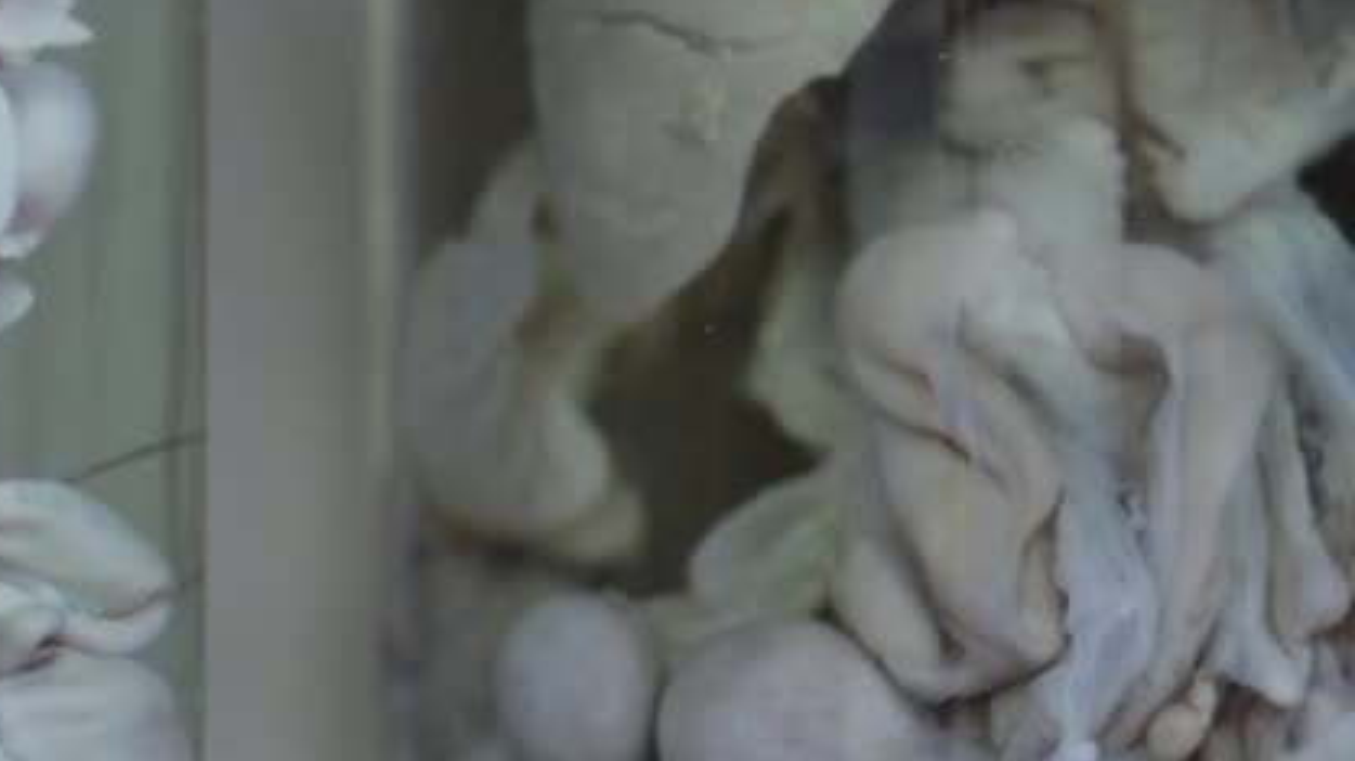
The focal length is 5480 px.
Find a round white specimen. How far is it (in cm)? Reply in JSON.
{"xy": [784, 733], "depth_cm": 52.9}
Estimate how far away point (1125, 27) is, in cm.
53.9
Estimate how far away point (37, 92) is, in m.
0.517
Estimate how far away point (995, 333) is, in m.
0.529
